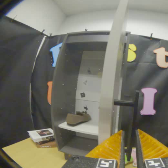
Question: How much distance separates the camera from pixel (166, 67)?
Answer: 33.9 inches

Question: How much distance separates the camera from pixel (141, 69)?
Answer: 37.6 inches

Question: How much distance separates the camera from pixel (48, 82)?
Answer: 46.0 inches

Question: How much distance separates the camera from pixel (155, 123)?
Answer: 31.9 inches

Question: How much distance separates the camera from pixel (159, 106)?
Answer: 32.7 inches

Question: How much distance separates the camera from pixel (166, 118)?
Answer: 30.5 inches

